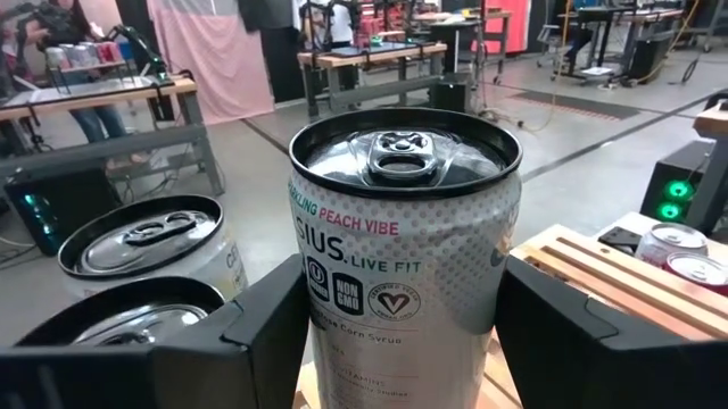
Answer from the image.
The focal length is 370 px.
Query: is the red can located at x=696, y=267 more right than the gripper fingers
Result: Yes
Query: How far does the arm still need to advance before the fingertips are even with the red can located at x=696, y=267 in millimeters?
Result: 250 mm
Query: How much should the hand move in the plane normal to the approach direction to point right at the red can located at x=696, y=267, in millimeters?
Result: 343 mm to the right; 139 mm down
